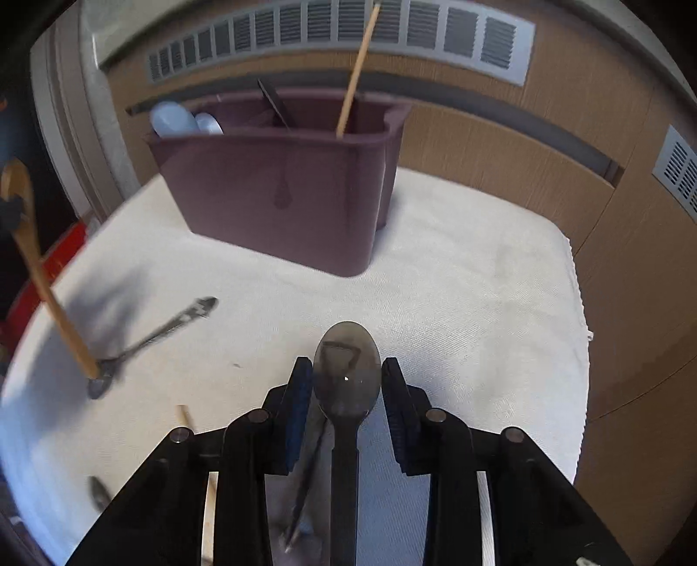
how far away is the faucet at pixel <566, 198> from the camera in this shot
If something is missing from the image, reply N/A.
N/A
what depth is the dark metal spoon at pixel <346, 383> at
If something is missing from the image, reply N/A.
Depth: 4.6 inches.
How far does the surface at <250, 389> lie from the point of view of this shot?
I'd say 5.4 inches.
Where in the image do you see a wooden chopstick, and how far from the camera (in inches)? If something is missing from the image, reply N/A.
<187, 418>, 4.9 inches
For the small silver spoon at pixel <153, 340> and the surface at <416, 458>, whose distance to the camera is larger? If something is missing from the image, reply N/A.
The small silver spoon at pixel <153, 340> lies farther out.
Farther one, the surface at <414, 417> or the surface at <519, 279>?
Probably the surface at <519, 279>.
